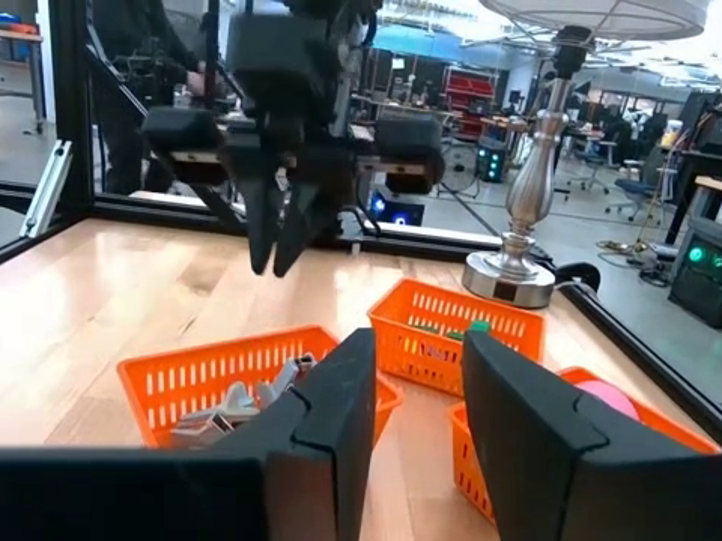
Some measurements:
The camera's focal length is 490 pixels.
- Find the depth of the surface at <358, 265>.
A: 28 inches
B: 137 inches
C: 80 inches
D: 47 inches
- A: 28 inches
- Which one is more in the foreground, the surface at <145, 205> or the surface at <500, 169>?
A: the surface at <145, 205>
B: the surface at <500, 169>
- A: the surface at <145, 205>
- What's the depth of the surface at <292, 145> in this frame?
A: 8 inches
B: 12 inches
C: 18 inches
D: 28 inches
- B: 12 inches
- 18 inches — is the surface at <352, 247> closer than that to the camera?
A: Yes
B: No
- B: No
- Camera-to-surface at <345, 54> range?
A: 11 inches
B: 19 inches
C: 7 inches
- A: 11 inches
- Please tell me the depth of the surface at <685, 215> as seen from the camera.
A: 143 inches
B: 52 inches
C: 86 inches
D: 236 inches
- A: 143 inches
